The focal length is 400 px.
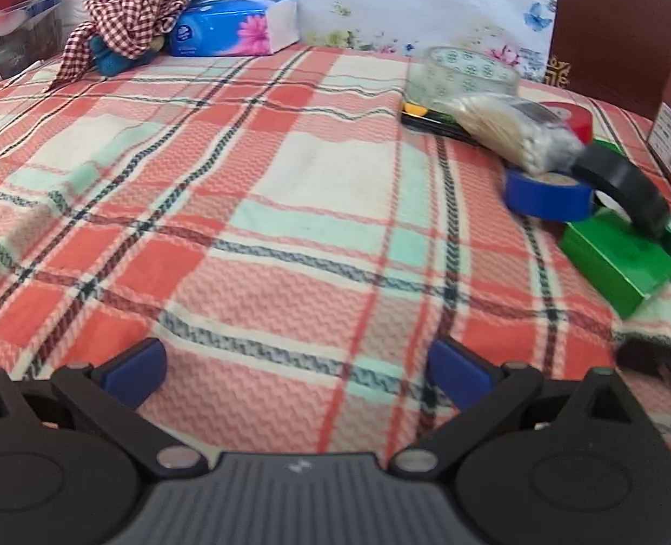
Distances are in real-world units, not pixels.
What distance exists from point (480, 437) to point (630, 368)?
12.8 centimetres

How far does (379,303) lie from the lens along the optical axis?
0.542ft

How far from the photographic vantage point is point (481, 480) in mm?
56

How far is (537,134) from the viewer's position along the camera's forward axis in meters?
0.206

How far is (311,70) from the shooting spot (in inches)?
13.88

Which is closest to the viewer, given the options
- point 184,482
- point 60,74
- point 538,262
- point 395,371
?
point 184,482

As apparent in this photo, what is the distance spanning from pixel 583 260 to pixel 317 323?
0.473 ft

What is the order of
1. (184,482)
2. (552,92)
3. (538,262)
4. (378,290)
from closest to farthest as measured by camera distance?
(184,482)
(378,290)
(538,262)
(552,92)

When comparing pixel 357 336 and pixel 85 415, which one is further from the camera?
pixel 357 336

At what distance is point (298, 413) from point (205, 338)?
4.6 centimetres

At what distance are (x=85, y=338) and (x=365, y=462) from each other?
0.130 m

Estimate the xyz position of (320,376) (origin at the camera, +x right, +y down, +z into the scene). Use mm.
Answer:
(-5, 37, 139)

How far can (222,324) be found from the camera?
0.494 ft

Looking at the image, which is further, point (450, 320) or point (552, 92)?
point (552, 92)

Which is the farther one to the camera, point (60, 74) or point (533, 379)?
point (60, 74)

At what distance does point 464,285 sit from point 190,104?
256 mm

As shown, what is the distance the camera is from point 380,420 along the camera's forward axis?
12.9 cm

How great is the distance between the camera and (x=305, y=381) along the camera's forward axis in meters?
0.137

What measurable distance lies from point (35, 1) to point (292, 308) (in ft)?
2.105

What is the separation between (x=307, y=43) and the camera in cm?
45.3

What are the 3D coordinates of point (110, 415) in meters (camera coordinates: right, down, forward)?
(-0.044, 0.029, 0.067)

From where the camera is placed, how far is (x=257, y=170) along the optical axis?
9.01 inches

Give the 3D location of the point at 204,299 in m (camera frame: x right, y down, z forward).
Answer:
(-0.053, 0.011, 0.158)
